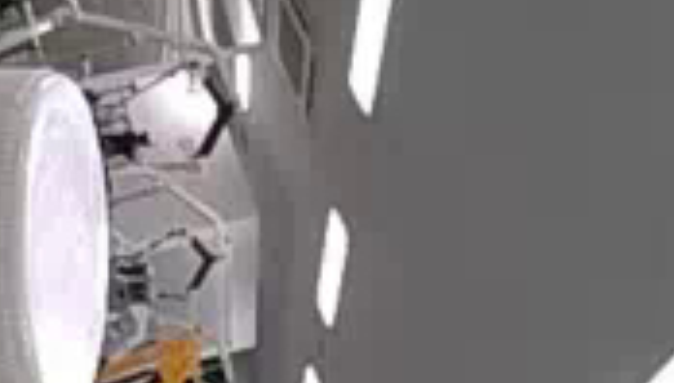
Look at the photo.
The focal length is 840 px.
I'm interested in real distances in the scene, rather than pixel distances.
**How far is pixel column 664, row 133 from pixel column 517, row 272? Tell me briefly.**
It comes to 1.09m.

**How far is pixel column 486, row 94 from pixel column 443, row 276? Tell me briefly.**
It comes to 1.08m.

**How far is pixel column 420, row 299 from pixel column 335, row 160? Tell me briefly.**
It comes to 1.22m.

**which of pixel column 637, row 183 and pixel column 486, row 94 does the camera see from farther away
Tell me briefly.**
Pixel column 486, row 94 is farther.

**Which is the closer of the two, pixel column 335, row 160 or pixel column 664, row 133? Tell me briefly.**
Pixel column 664, row 133 is the nearer one.

